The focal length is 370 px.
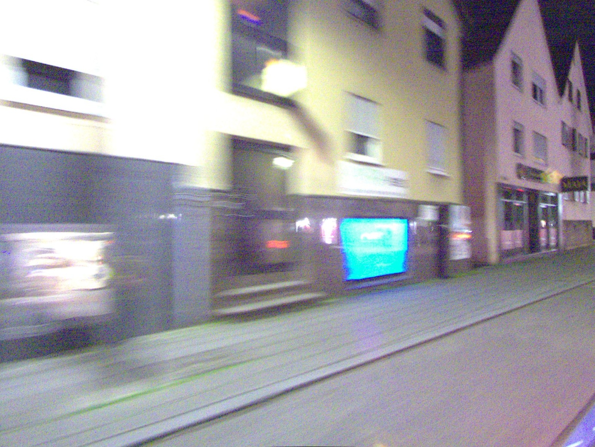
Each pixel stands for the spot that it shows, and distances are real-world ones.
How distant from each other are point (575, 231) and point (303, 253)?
20334 mm

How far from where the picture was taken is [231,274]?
19.9 ft

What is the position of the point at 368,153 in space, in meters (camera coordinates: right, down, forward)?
(1.65, -1.56, 8.49)

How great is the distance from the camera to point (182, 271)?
5285mm

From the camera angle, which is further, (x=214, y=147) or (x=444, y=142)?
(x=444, y=142)

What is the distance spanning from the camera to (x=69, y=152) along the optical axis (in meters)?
4.40

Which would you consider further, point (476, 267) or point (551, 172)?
point (551, 172)

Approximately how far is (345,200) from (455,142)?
5571 mm

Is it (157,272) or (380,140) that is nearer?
(157,272)

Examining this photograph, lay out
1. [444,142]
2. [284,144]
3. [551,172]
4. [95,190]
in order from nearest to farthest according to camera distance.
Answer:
[95,190]
[284,144]
[444,142]
[551,172]

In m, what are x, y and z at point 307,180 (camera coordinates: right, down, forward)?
(0.20, -0.80, 7.02)

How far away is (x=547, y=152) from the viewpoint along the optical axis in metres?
17.4

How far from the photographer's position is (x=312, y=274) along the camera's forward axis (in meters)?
6.89

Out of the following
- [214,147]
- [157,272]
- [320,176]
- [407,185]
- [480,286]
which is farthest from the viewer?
[407,185]

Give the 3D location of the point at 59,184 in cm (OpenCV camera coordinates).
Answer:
(-272, -43, 433)

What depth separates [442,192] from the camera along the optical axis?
10.4 m

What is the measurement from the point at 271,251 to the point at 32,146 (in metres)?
4.61

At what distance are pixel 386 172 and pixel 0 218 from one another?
7.07 metres

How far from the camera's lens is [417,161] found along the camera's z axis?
31.5ft

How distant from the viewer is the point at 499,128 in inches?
528

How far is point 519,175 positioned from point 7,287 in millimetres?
16176

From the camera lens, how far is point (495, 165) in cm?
1348

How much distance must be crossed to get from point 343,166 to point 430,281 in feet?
12.6
